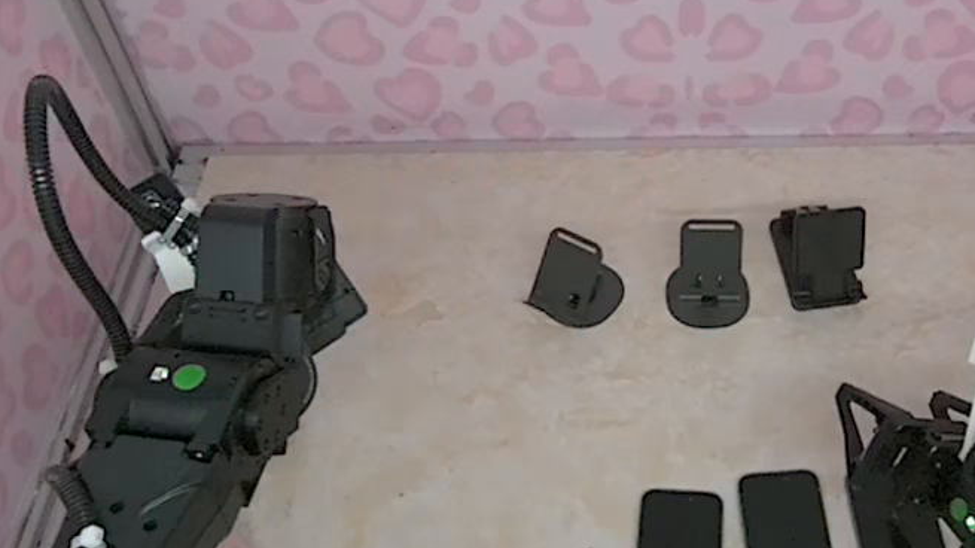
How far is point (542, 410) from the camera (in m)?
1.02
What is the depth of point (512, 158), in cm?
122.1
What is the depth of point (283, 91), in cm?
120.5
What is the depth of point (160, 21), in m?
1.13
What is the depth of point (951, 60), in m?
1.19
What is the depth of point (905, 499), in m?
0.76
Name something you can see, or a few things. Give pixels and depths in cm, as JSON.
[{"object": "round stand", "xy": [707, 289], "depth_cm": 105.5}, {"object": "round stand", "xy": [572, 282], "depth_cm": 104.9}]
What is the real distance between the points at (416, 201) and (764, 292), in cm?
38.5
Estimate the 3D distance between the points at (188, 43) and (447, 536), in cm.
58.6
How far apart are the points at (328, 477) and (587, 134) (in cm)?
47.9
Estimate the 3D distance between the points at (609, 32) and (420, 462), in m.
0.47
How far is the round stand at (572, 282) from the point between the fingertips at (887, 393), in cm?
32.9
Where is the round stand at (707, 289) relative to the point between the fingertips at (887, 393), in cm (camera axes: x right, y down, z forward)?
-12.5, -7.1, 20.2
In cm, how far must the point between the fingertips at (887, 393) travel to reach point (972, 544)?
14.7
